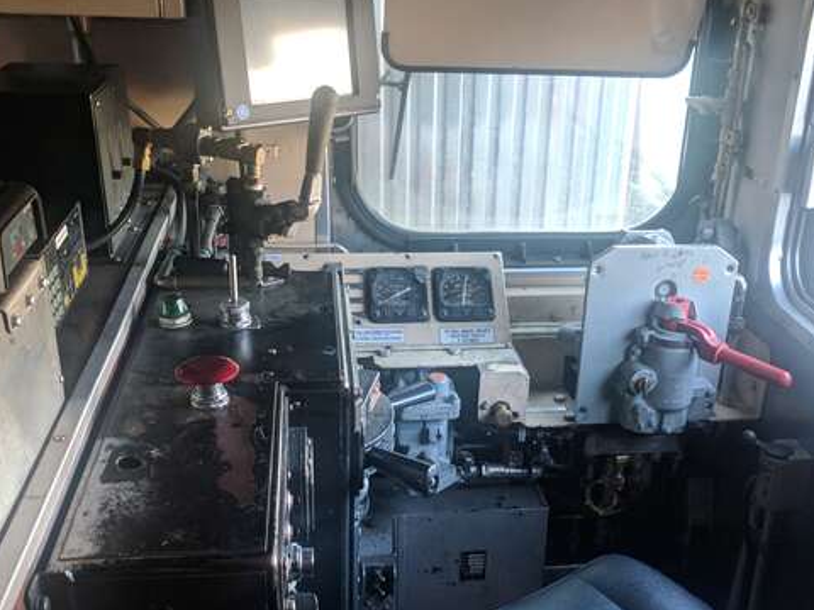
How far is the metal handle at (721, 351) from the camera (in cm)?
171.9
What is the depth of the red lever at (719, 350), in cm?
171.9
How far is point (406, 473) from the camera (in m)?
1.64
